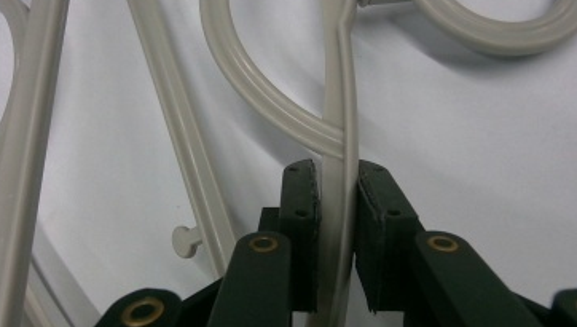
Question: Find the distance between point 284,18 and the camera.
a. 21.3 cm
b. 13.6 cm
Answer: b.

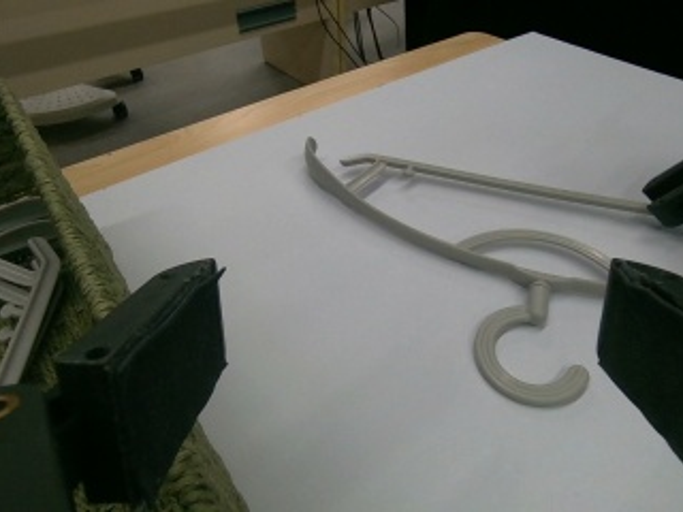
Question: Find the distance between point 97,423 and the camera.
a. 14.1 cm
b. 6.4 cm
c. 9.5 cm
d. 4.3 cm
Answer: b.

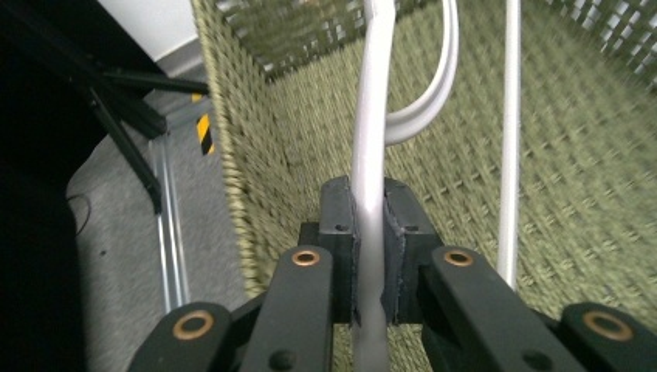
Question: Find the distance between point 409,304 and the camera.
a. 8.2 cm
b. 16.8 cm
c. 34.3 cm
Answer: a.

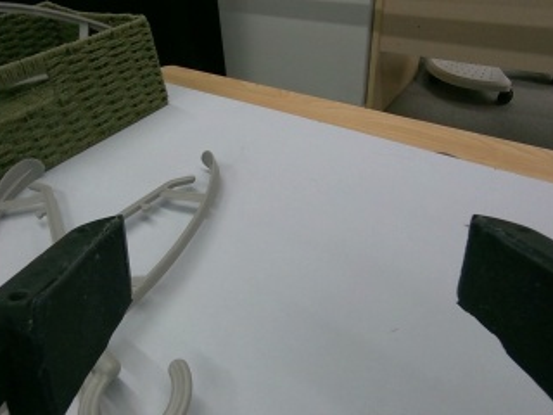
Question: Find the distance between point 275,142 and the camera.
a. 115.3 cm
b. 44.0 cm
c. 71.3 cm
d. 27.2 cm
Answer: b.

